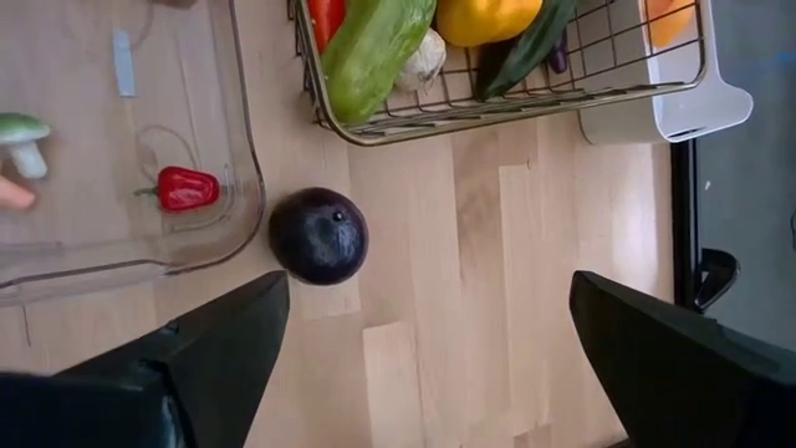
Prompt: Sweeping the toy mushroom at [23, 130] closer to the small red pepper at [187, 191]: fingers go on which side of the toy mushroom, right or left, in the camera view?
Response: Left

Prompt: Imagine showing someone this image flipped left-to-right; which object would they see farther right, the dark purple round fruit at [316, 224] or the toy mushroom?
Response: The toy mushroom

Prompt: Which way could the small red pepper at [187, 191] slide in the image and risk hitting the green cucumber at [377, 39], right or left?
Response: Right

